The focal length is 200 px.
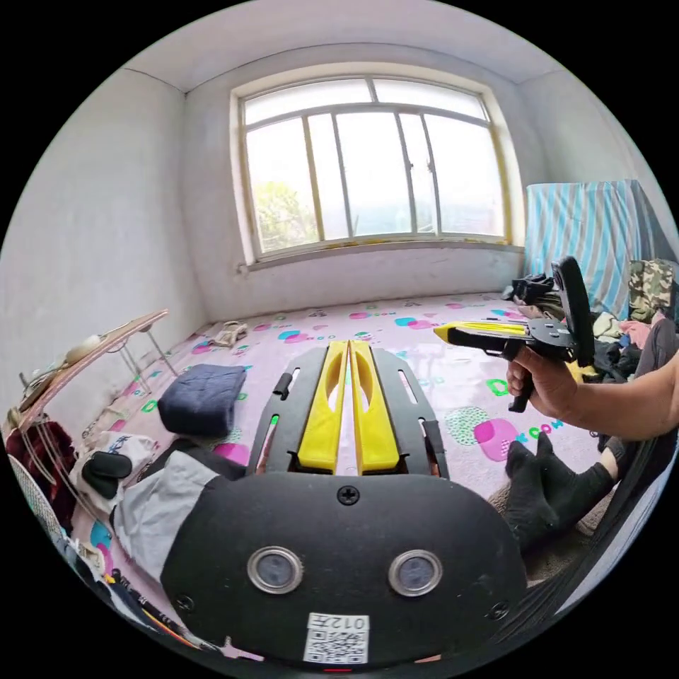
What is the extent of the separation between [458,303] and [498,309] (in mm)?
354

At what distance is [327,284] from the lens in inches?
70.25

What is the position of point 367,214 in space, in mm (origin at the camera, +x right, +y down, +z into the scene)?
(248, -1334, 1749)

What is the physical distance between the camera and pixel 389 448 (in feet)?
0.215

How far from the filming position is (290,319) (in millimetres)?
1702

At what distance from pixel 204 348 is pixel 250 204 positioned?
1.517 m

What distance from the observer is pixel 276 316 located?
185.1 cm

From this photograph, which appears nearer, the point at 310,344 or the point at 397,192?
the point at 310,344

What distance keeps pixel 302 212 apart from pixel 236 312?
1.239 m

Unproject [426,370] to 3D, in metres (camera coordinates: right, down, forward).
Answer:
(0.335, 0.092, 0.751)

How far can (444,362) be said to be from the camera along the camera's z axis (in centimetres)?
77.3

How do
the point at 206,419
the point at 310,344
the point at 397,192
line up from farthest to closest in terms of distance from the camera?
the point at 397,192 → the point at 310,344 → the point at 206,419

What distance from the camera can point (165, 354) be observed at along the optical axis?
52.21 inches

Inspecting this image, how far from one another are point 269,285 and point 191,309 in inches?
35.25

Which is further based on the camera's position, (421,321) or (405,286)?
(405,286)

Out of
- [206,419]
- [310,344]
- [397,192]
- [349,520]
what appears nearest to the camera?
[349,520]

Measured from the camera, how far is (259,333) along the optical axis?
4.866 feet

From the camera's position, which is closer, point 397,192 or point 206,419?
point 206,419

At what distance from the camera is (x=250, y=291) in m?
1.810

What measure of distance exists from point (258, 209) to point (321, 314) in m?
1.364

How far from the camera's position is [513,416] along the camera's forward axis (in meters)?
0.450

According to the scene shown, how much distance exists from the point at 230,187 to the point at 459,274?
2.399 metres

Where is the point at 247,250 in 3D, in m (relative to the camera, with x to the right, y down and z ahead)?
(-0.948, -0.968, 1.727)
